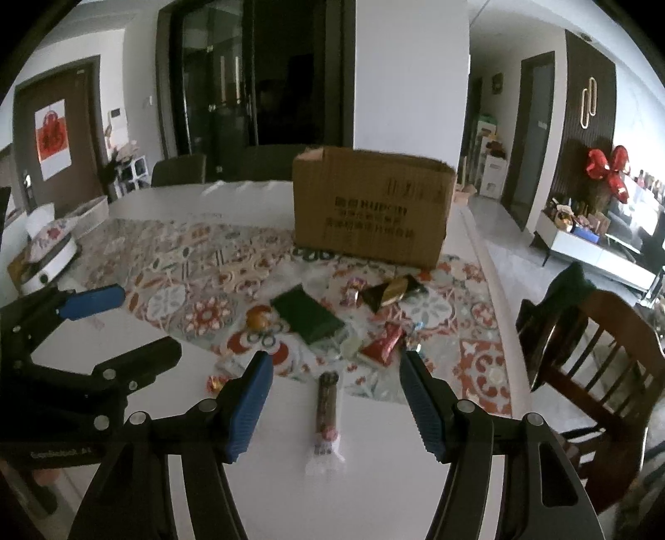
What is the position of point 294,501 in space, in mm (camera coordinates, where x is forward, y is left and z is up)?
(150, 34, -173)

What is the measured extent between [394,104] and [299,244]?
115.3 cm

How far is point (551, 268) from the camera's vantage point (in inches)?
65.87

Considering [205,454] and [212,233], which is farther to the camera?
[212,233]

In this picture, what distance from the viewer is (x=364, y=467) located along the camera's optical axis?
0.576ft

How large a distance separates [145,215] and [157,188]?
35.3cm

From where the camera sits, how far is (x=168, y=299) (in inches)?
12.94

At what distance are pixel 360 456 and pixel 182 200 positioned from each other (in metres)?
0.819

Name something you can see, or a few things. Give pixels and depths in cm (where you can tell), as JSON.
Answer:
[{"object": "dark triangular pack", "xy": [389, 293], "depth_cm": 32.7}, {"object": "long brown snack stick", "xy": [327, 416], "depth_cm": 19.9}, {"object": "wooden chair", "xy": [599, 353]}]

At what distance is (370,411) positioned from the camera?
217 mm

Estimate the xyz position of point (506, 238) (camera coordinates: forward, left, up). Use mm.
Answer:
(2028, -1615, 453)

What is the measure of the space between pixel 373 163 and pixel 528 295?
1.724 meters

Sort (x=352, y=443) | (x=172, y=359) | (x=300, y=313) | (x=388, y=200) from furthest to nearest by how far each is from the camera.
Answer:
(x=388, y=200) > (x=300, y=313) > (x=352, y=443) > (x=172, y=359)

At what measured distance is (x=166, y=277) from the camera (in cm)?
37.0

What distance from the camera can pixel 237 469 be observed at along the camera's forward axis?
0.548 ft

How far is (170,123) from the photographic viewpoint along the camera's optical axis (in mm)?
1419

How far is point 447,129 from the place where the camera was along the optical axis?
1079 mm
